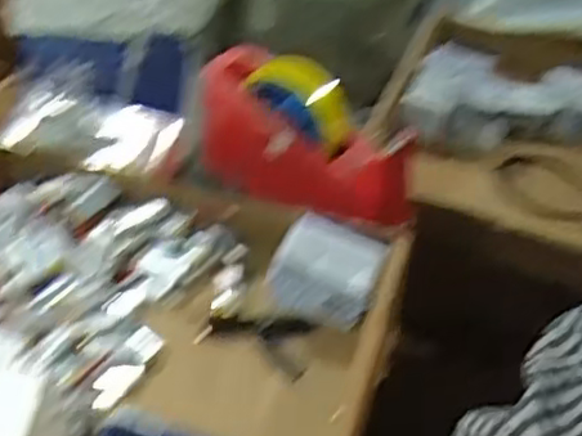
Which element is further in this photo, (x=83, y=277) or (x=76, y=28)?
(x=76, y=28)

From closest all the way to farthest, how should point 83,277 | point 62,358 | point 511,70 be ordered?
point 62,358 < point 83,277 < point 511,70

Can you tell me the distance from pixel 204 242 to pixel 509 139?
50.2 centimetres

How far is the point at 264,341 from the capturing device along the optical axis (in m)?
0.64

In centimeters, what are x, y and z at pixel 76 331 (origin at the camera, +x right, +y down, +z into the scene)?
(-15.8, 8.3, 61.0)

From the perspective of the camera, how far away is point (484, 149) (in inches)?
40.31

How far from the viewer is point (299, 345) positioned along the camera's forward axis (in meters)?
0.64

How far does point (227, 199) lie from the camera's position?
68.0 centimetres

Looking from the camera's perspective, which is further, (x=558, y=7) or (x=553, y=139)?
(x=558, y=7)

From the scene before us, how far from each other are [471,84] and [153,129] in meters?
0.42

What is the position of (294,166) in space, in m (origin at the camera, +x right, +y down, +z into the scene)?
(0.003, -0.042, 0.681)

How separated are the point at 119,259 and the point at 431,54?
56.2cm

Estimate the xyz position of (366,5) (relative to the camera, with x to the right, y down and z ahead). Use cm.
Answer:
(14.0, -39.5, 158.1)

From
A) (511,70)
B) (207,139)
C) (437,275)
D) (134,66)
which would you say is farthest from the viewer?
(134,66)

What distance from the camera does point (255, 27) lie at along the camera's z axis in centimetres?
157.9

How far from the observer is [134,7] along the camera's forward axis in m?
1.43

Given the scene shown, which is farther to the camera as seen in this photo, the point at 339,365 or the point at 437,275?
the point at 437,275

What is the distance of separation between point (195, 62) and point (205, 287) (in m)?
0.78

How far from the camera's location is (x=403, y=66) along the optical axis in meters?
1.05

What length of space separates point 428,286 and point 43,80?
2.538ft

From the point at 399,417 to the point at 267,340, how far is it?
0.62 metres

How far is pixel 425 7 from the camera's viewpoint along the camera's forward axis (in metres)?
1.57

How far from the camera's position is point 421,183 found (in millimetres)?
1009
